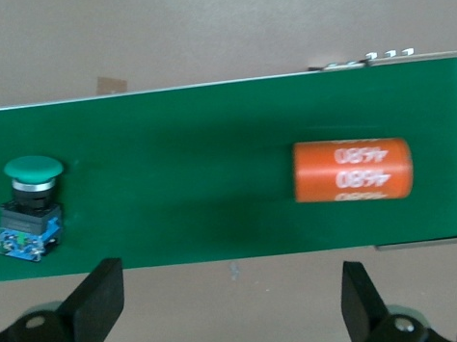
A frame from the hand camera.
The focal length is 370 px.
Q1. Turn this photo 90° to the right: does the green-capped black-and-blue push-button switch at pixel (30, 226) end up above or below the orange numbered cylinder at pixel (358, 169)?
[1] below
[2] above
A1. 2

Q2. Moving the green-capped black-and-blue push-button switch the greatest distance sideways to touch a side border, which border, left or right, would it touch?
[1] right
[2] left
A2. 1

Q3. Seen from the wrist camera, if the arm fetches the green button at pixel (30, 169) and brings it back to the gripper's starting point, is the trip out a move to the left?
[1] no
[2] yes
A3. 2

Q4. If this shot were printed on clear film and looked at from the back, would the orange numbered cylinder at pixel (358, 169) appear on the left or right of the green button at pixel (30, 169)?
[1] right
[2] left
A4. 2

